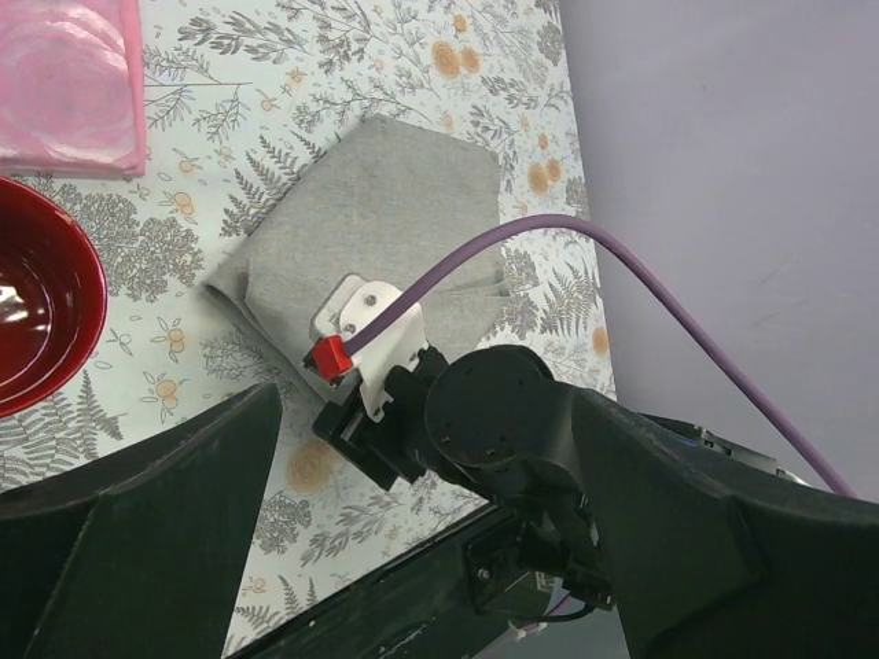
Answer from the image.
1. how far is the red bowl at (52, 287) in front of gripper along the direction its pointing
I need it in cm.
13.4 cm
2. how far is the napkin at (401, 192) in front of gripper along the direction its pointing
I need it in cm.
35.0 cm
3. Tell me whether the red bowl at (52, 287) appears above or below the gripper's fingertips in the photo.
above
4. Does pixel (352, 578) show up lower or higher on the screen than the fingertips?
lower
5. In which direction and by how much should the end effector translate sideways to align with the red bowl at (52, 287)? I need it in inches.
left: 8.5 in
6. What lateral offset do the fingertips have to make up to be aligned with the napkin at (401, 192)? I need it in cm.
left: 2.7 cm
